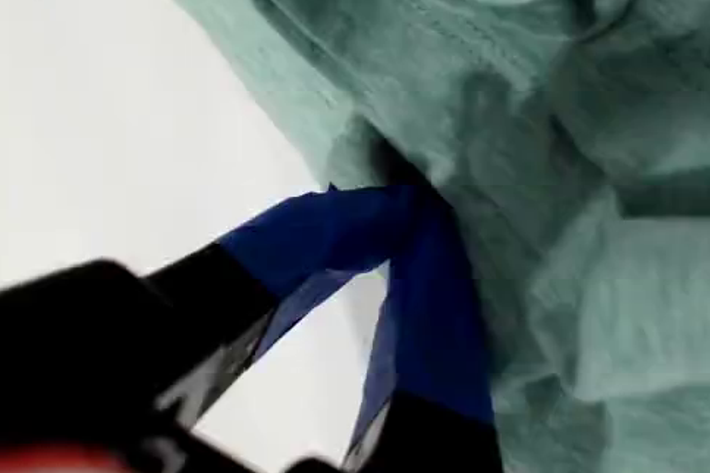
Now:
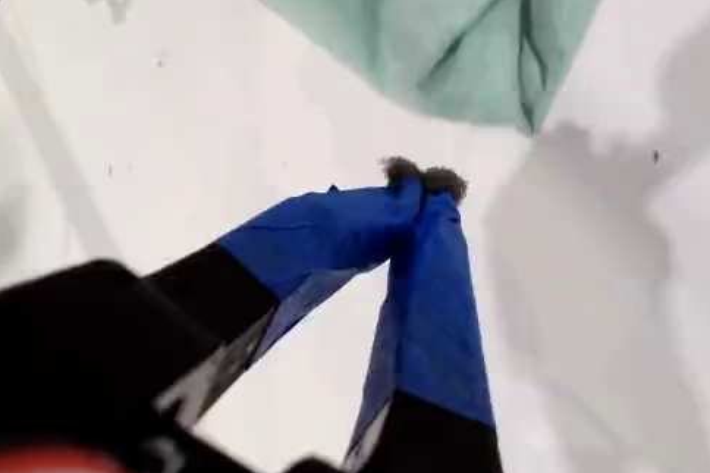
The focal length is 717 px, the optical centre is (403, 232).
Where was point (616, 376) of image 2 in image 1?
out of view
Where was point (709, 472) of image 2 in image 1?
out of view
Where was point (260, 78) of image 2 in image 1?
[166, 182]
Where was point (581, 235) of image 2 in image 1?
out of view
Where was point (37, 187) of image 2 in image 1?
out of view
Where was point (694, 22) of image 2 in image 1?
out of view
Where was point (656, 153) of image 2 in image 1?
out of view
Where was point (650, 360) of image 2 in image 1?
out of view
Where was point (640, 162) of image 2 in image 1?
out of view
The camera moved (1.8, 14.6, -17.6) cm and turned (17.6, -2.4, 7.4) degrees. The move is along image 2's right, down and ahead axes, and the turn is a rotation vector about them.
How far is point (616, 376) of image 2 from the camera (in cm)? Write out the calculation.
Match in image 1: out of view, so can't triangulate
Depth by eye ≈ 28.4 cm
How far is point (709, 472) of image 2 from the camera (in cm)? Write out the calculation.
Match in image 1: out of view, so can't triangulate
Depth by eye ≈ 26.3 cm
